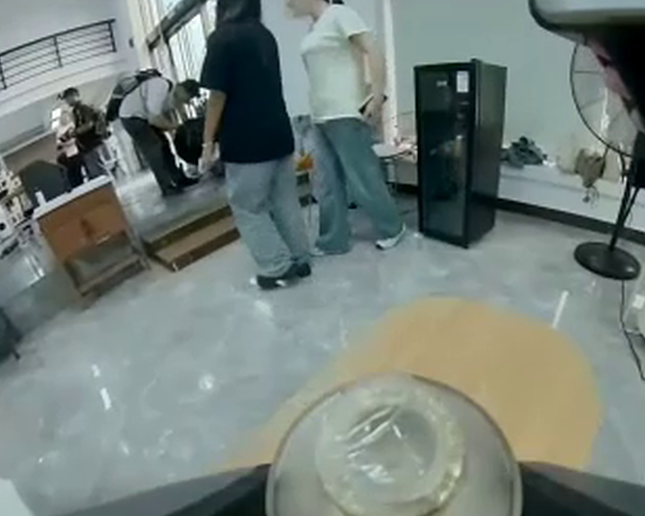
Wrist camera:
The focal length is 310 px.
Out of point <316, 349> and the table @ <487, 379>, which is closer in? table @ <487, 379>
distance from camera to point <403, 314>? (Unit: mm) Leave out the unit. 753
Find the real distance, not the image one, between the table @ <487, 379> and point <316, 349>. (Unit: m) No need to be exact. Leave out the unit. 0.95
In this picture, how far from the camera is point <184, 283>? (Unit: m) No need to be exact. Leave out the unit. 2.26
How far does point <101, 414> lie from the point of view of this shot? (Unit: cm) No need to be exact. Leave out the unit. 130
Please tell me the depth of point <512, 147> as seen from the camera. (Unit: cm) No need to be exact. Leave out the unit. 212
